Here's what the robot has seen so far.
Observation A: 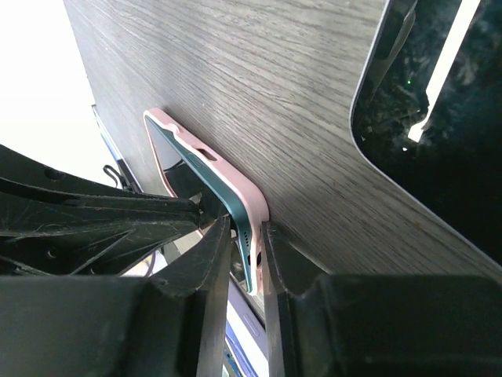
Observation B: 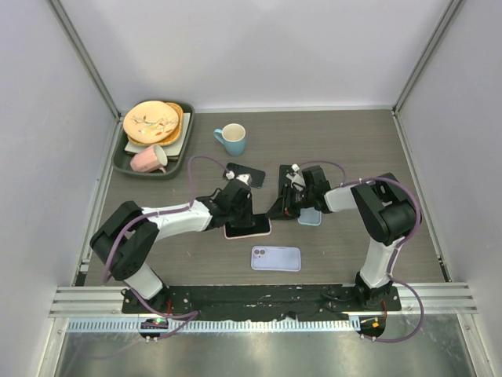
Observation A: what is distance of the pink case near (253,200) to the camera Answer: Close to 14.3 cm.
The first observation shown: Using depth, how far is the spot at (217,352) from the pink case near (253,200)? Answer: That's roughly 7.5 cm.
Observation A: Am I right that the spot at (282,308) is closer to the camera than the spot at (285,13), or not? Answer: yep
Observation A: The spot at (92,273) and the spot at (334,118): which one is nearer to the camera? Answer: The spot at (334,118) is in front.
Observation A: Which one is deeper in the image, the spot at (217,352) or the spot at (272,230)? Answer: The spot at (272,230) is farther.
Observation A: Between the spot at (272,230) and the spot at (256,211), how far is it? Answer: Roughly 2.1 cm.
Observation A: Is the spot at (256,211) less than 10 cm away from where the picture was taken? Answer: nope
